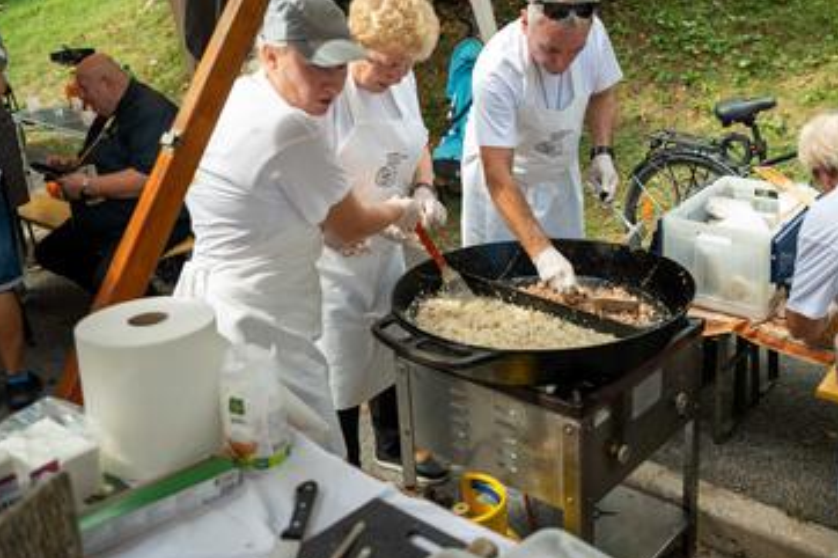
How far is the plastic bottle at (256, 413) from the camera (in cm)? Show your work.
Edges: (245, 343), (262, 469)
True span ≈ 25.4 cm
Span in the image = √((262 − 245)² + (469 − 343)²) = 127 px
Focal length ≈ 870 px
Distance = focal length × true span / span in the image = 870 × 25.4 / 127 = 174.0 cm
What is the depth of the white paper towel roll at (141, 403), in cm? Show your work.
Edges: (150, 297), (149, 483)
True span ≈ 35.4 cm
Span in the image = √((150 − 149)² + (483 − 297)²) = 186 px
Distance = focal length × true span / span in the image = 870 × 35.4 / 186 = 165.6 cm
